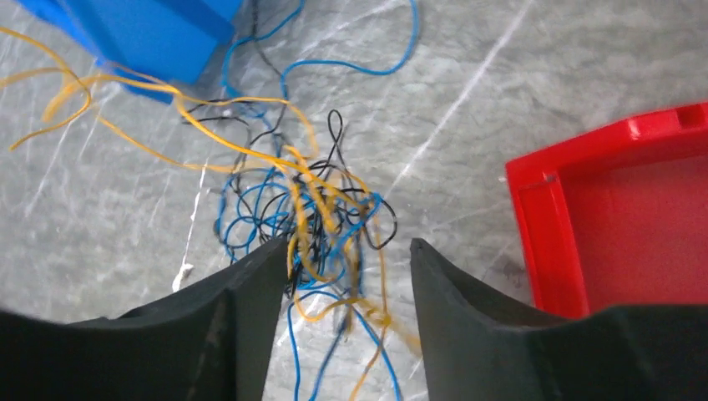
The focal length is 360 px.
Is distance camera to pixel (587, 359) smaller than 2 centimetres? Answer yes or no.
No.
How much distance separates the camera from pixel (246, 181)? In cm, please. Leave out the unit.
26.7
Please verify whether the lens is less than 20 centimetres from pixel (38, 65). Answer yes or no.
No.
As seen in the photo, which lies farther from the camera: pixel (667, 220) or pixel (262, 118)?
pixel (262, 118)
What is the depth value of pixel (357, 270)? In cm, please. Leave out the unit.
23.7
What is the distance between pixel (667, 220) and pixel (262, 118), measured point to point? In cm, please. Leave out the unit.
25.3
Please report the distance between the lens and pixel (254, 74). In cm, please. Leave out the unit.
26.9
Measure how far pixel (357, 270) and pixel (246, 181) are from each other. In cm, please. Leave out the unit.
10.6
